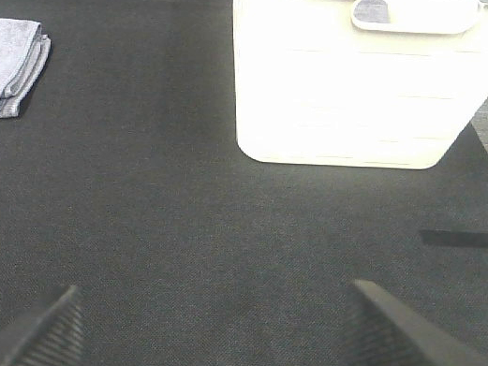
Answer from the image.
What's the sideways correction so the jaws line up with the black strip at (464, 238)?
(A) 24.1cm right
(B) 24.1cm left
(A)
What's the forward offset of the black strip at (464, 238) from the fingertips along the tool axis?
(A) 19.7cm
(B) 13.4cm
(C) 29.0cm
(C)
